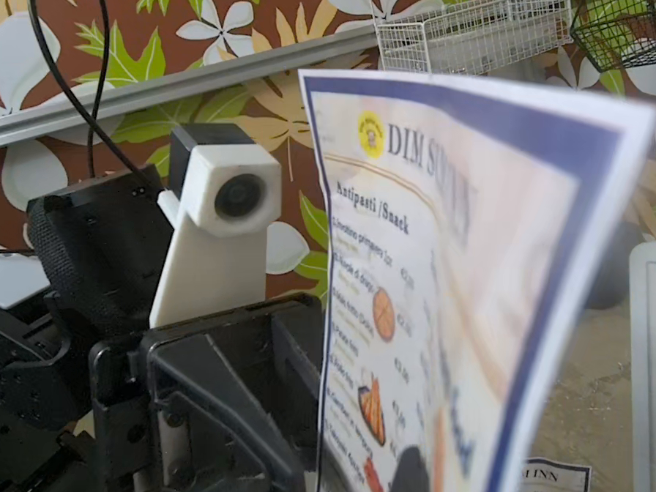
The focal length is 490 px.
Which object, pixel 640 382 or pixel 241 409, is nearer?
pixel 241 409

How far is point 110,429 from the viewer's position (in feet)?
0.73

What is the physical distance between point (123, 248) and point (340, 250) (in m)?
0.19

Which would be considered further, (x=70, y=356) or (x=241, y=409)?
(x=70, y=356)

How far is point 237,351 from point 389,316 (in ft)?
0.46

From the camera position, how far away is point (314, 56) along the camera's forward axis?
2.343 ft

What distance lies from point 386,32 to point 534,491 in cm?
56.5

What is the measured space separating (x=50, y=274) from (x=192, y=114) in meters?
0.45

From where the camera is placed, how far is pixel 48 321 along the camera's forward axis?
1.126ft

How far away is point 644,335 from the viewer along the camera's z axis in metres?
0.27

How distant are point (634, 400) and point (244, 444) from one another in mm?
240

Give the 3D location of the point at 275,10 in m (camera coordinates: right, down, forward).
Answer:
(-0.071, -0.317, 0.709)

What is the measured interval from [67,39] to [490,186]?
714 mm

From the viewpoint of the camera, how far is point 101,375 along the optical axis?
22.2 centimetres

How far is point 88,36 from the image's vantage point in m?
0.66

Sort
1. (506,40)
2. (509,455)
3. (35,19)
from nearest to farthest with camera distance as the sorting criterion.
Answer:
(509,455) < (35,19) < (506,40)

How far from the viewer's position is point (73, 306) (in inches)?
11.95

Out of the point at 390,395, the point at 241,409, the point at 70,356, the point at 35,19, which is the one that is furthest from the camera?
the point at 35,19

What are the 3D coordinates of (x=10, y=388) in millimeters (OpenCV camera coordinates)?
(-177, 74, 336)

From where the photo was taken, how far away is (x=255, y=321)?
23.8 centimetres

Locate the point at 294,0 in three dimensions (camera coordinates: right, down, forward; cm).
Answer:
(-4.5, -33.6, 71.3)

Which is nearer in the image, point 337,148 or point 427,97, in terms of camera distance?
point 427,97

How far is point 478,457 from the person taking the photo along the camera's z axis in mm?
61
